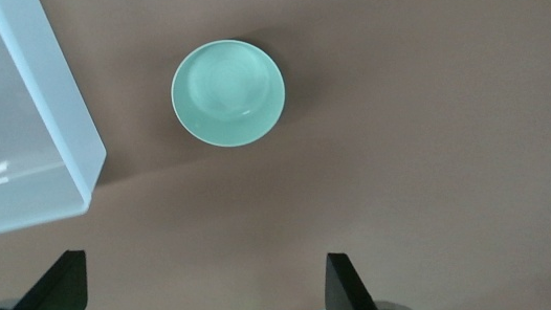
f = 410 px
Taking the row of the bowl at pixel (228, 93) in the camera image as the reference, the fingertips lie below it.
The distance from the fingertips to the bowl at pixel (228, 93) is 321 millimeters.
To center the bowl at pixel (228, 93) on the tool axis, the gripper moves 4 millimeters right and 49 millimeters up.
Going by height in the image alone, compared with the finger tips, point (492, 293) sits lower.
